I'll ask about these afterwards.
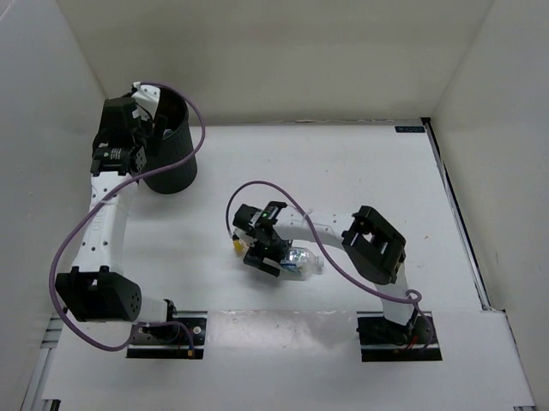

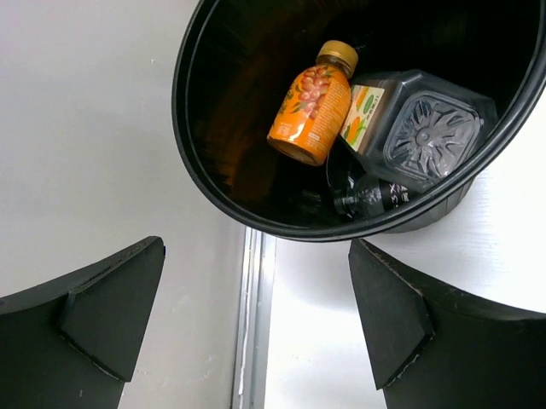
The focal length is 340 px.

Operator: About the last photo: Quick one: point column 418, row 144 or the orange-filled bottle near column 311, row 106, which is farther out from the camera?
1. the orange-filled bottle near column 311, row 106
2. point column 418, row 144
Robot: 1.
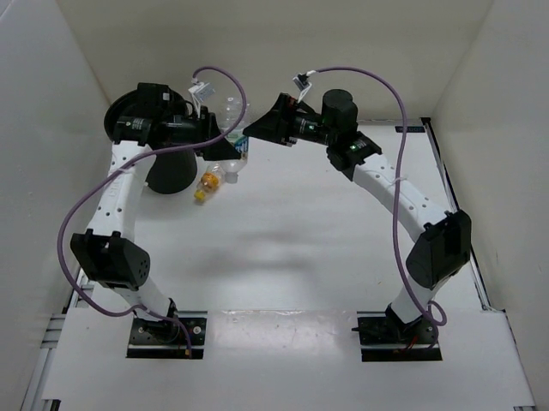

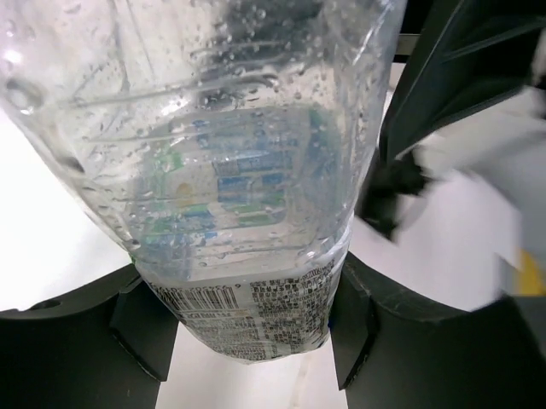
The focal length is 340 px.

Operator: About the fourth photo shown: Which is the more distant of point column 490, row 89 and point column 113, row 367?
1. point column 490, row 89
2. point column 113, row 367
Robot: 1.
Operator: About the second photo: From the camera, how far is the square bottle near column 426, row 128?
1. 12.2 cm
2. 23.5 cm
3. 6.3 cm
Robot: 2.
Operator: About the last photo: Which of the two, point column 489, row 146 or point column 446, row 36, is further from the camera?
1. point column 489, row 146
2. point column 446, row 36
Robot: 1.
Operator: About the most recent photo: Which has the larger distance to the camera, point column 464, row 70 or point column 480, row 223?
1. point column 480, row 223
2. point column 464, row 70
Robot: 1.
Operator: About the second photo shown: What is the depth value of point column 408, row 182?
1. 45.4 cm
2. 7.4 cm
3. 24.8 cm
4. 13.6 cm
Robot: 3.
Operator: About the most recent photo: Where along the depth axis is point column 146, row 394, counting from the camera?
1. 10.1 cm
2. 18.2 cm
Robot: 1.
